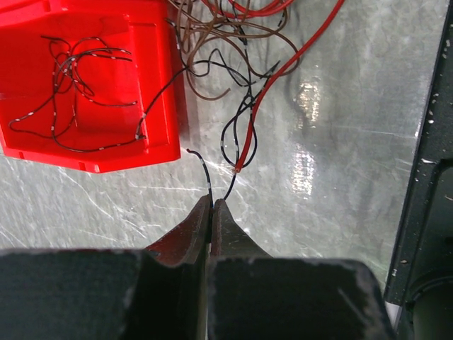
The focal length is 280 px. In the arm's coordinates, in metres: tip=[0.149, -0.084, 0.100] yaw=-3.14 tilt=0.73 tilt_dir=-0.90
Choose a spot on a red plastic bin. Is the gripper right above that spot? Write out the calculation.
Red plastic bin: pixel (134, 26)
Spot straight below the gripper: (274, 162)
Gap right in the image ≈ -0.093 m
Gap up in the image ≈ 0.099 m
Image right, in the arm's axes = (cos(yaw), sin(yaw)) = (cos(-3.14), sin(-3.14)) = (-1.000, -0.002)
Image up, in the arm's axes = (-sin(yaw), cos(yaw)) = (0.002, -1.000)
Move = gap right × image right + gap up × image up = -0.093 × (-1.000, -0.002) + 0.099 × (0.002, -1.000) = (0.093, -0.099) m
Goal = tip + move = (0.149, -0.084) + (0.093, -0.099) = (0.242, -0.183) m
Length of the move = √(0.093² + (-0.099)²) = 0.136 m
Lined up (within 0.02 m)? 0.136 ≥ 0.02, so no
